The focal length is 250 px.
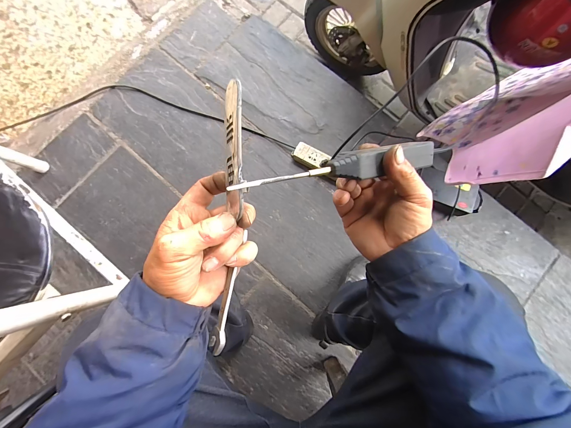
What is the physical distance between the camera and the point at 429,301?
238 mm

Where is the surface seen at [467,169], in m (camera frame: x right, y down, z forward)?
(0.392, -0.095, 0.548)

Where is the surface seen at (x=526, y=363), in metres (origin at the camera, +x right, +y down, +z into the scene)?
(0.218, 0.136, 0.230)

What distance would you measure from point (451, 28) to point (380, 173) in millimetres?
704

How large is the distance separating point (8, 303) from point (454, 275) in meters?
0.54

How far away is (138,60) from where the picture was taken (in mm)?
853

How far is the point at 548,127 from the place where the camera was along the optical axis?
14.65 inches

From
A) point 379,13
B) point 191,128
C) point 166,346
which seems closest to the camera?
point 166,346

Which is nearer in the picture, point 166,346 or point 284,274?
point 166,346

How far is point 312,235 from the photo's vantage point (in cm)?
75.1

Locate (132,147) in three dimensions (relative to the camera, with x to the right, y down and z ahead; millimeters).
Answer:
(-482, -211, 801)

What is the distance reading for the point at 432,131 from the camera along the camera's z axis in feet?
2.56

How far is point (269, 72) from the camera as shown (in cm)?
82.9

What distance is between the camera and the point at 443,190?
716mm

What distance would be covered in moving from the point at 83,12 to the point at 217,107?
75.2 cm

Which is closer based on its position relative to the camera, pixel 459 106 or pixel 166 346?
pixel 166 346

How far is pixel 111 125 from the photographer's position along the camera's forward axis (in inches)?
32.02

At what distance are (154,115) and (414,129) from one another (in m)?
0.99

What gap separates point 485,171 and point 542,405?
1.308 ft

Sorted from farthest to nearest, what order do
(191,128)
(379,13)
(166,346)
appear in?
(191,128) → (379,13) → (166,346)

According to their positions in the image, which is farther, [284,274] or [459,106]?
[459,106]

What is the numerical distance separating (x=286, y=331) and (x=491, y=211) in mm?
717

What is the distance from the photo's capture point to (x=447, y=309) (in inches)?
9.38
